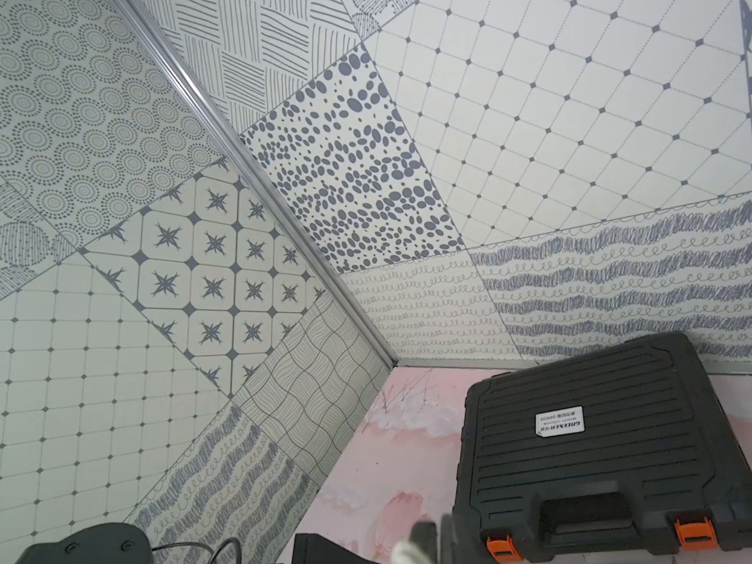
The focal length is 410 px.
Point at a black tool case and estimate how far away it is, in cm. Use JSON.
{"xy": [631, 474], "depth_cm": 49.4}
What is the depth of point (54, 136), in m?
0.623
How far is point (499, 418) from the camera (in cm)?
66.0
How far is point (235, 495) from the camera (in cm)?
78.9
